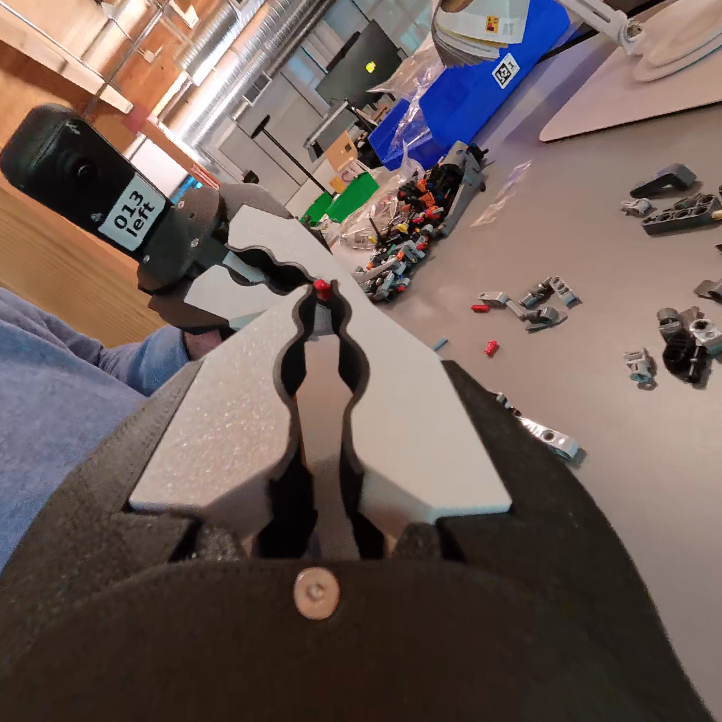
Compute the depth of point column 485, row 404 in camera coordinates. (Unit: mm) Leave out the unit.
88

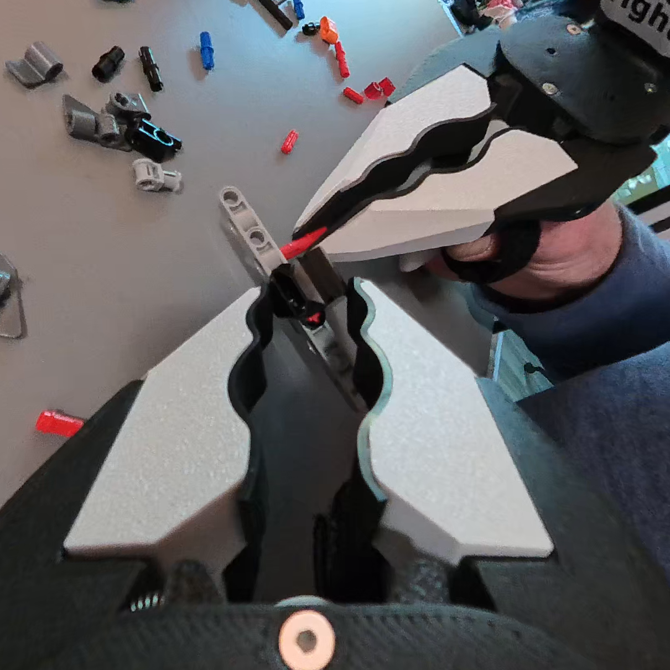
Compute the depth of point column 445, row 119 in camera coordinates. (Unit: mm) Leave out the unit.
168

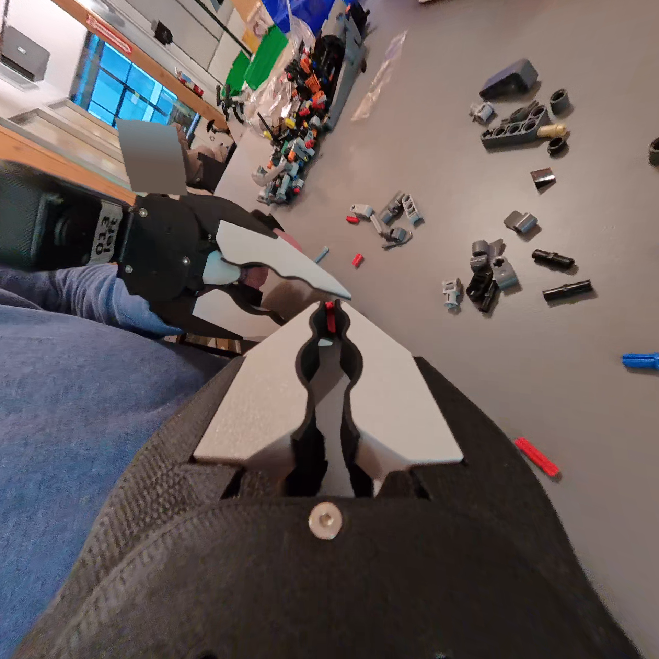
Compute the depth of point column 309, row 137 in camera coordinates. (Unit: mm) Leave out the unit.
331

